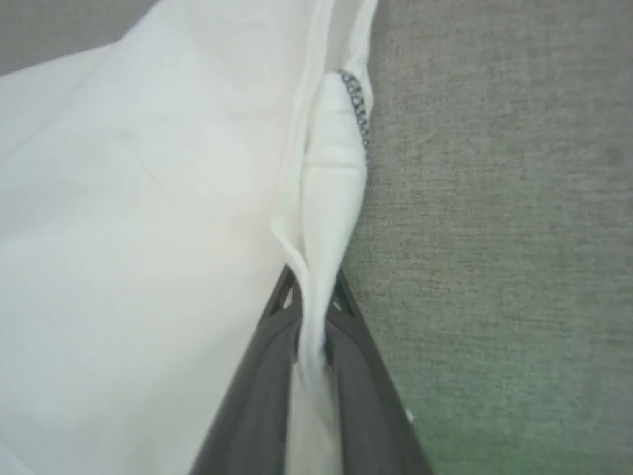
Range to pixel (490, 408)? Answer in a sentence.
Pixel (490, 408) lies at roughly 8.4 cm from the camera.

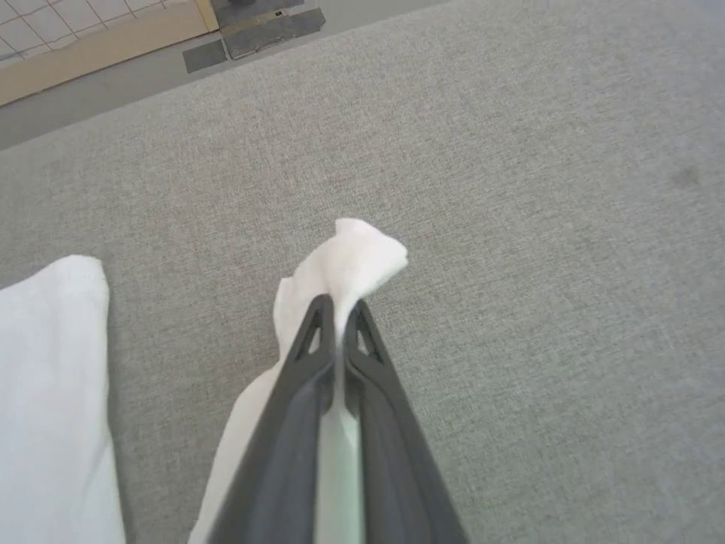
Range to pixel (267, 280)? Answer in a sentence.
Pixel (267, 280) lies at roughly 14.3 cm from the camera.

